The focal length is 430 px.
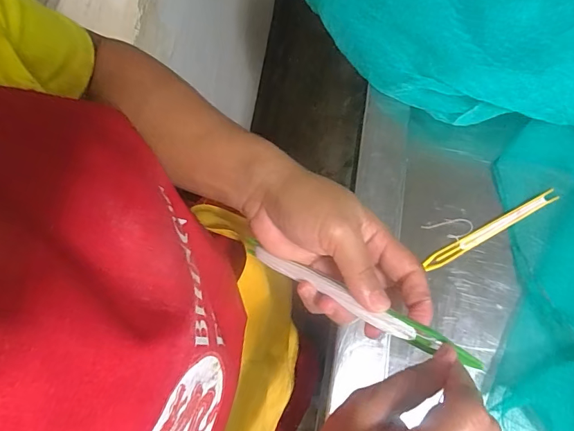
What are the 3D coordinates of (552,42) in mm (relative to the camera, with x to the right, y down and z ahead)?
(268, -174, 401)

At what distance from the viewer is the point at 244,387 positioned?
0.37 m

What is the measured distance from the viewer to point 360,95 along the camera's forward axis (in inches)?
53.29

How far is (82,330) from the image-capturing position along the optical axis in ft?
0.54

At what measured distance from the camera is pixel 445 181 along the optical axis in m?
0.47

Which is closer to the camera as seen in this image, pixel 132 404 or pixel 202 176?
pixel 132 404

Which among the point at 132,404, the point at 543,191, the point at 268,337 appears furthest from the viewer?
the point at 543,191

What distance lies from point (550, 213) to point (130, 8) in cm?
59.4

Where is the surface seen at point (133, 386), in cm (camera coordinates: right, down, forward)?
(-6.2, 7.0, 18.5)

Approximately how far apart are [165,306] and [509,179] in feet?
1.33

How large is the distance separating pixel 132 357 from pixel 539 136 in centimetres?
48.0

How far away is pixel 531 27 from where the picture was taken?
40.6cm

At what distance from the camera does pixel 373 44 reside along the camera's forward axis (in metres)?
0.46

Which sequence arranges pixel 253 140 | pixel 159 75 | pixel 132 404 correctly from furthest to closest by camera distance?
pixel 159 75
pixel 253 140
pixel 132 404

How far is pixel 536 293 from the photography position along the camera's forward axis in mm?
425

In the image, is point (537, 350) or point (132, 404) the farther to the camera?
point (537, 350)

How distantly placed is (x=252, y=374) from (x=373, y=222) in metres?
0.19

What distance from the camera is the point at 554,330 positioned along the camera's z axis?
0.41 metres

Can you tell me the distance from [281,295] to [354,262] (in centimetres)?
17.8

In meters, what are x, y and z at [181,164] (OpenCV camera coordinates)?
(-0.074, -0.037, 0.316)

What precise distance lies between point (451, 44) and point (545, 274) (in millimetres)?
258

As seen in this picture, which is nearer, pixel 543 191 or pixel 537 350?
pixel 537 350

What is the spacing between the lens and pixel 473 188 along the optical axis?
465 millimetres
